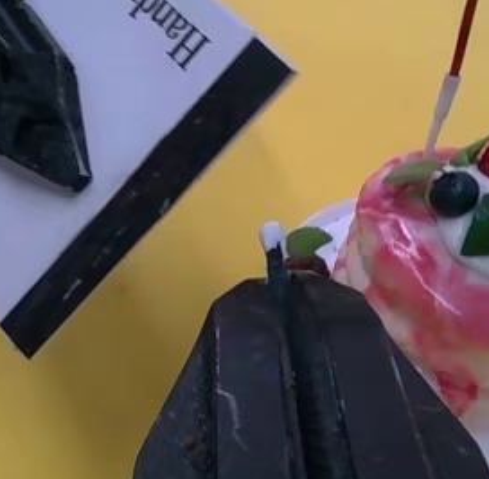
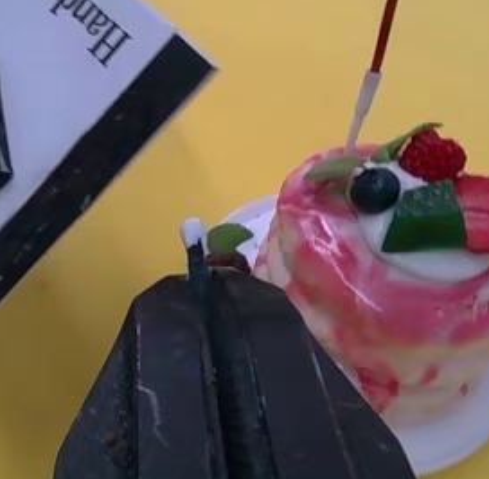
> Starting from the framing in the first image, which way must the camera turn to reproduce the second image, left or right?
Right.
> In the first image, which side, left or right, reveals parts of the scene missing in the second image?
Left.
